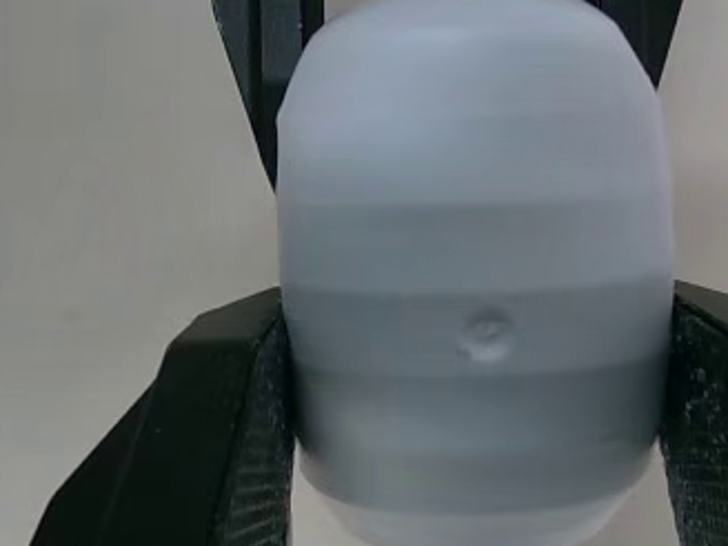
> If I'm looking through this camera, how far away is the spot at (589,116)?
81 mm or so.
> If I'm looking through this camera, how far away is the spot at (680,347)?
85 mm or so.
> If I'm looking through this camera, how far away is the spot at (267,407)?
78 mm or so.
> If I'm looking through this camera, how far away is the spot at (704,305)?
83 mm or so.
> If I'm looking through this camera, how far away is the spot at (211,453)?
66 mm or so.
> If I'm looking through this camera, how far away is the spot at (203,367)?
74 mm or so.
